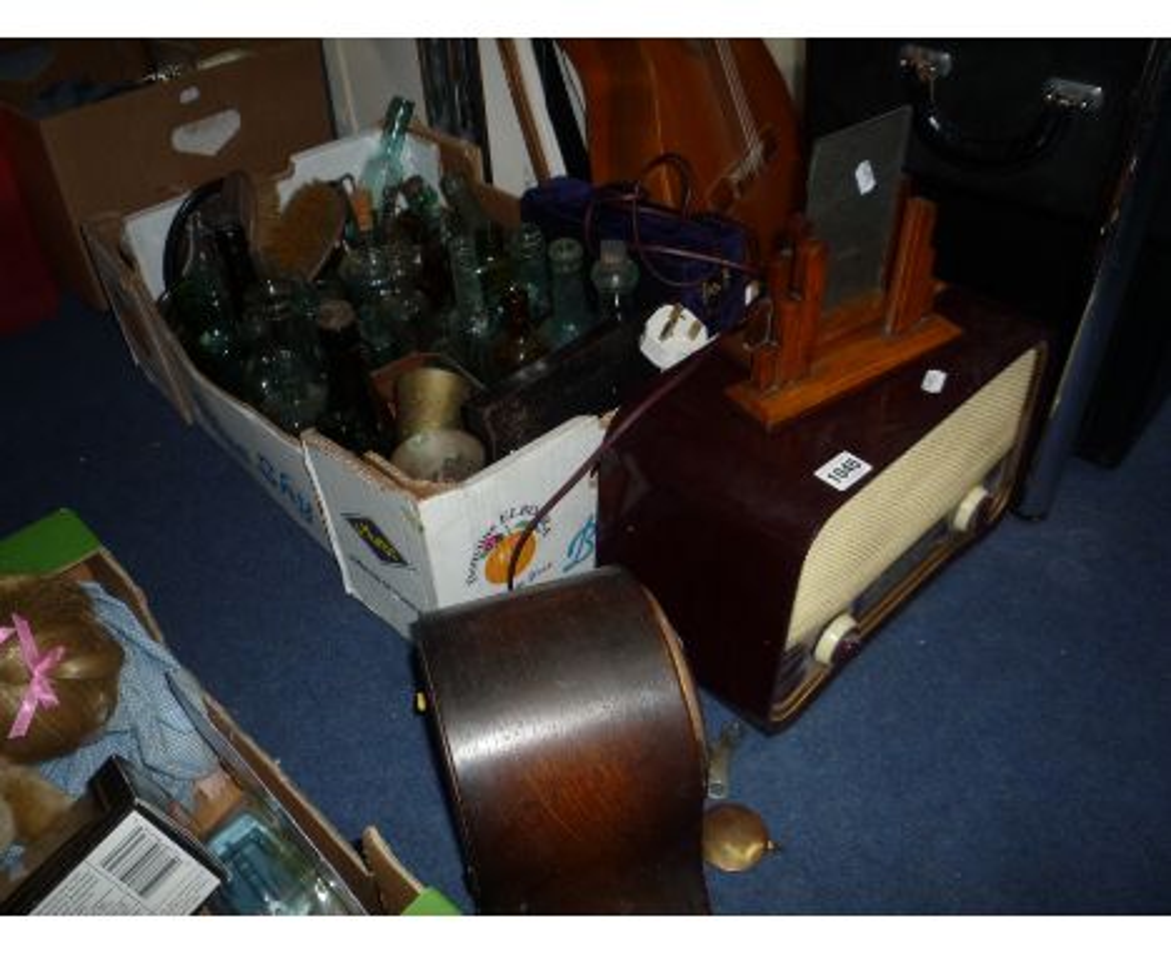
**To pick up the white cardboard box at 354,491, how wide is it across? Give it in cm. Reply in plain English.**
Looks like 33.7 centimetres.

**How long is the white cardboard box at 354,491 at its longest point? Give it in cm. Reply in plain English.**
Around 49.6 centimetres long.

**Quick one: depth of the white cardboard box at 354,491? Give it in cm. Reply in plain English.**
I'd say 112.5 centimetres.

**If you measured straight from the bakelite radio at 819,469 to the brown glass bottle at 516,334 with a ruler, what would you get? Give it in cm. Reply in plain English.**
I get 35.7 centimetres.

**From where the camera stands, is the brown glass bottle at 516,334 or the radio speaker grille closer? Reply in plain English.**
It looks like the radio speaker grille is nearer.

